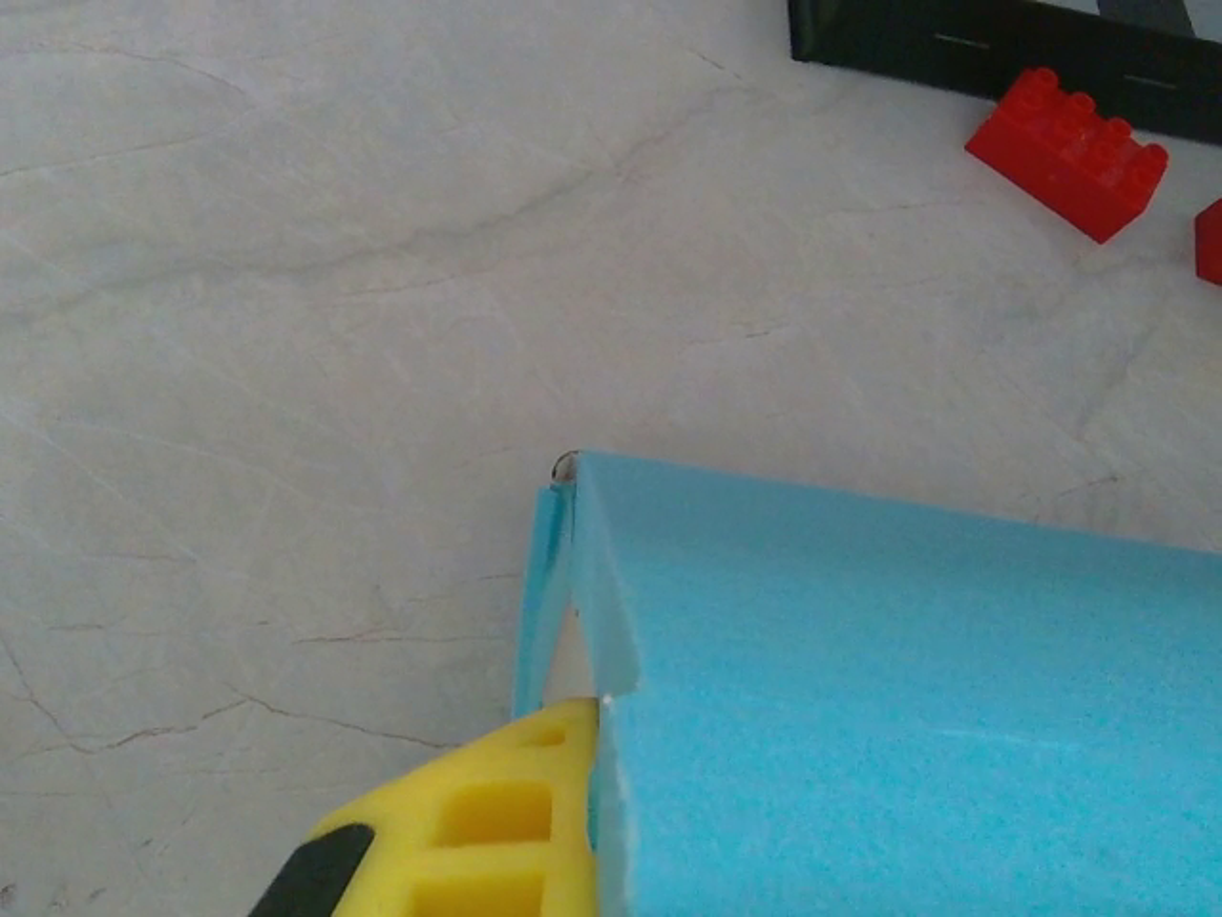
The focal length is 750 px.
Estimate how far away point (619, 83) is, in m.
0.263
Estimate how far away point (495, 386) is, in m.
0.212
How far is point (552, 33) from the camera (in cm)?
26.6
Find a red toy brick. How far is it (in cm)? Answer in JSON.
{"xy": [1075, 161], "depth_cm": 26.6}
